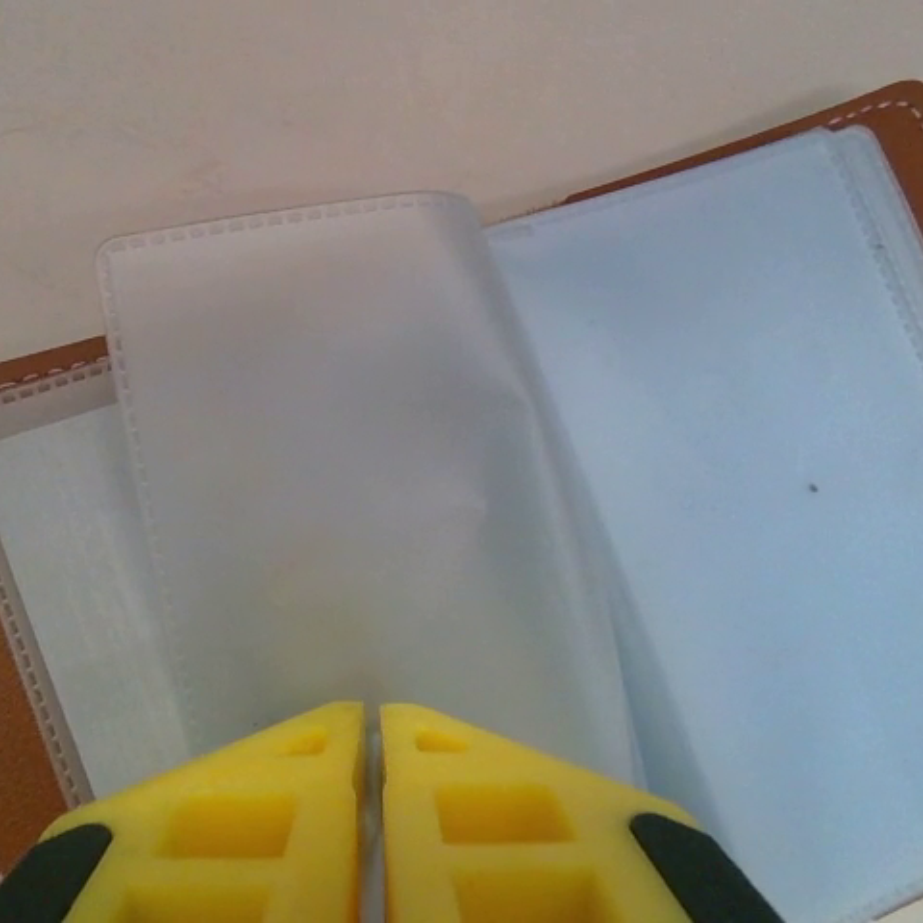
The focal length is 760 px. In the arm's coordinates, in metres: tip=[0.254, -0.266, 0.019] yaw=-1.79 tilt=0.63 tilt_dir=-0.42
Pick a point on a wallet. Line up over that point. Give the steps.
Wallet: at (595, 475)
Where the gripper would land: (369, 738)
Gap right in the picture: about 0.028 m
Gap up in the picture: about 0.032 m
Picture right, in the arm's axes = (cos(yaw), sin(yaw)) = (cos(-1.79), sin(-1.79)) = (-0.217, -0.976)
Picture up, in the arm's axes = (-sin(yaw), cos(yaw)) = (0.976, -0.217)
Move = gap right * picture right + gap up * picture up = 0.028 * (-0.217, -0.976) + 0.032 * (0.976, -0.217) = (0.025, -0.034) m
Goal = tip + move = (0.254, -0.266) + (0.025, -0.034) = (0.279, -0.300) m
Distance to move = sqrt(0.025^2 + (-0.034)^2) = 0.042 m
Lined up before moving (within 0.02 m)? 0.042 >= 0.02, so no
